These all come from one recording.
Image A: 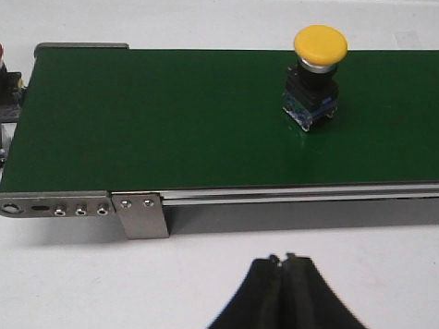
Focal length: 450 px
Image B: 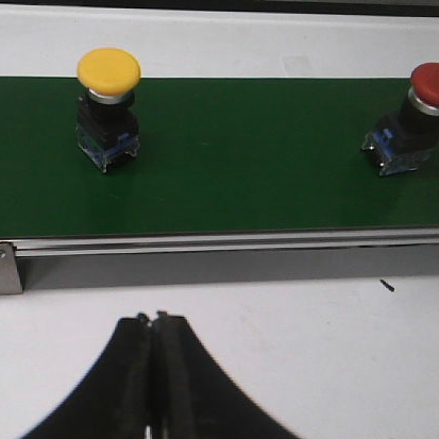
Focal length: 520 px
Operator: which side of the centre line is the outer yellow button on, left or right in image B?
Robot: Left
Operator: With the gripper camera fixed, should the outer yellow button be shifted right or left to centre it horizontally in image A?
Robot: Left
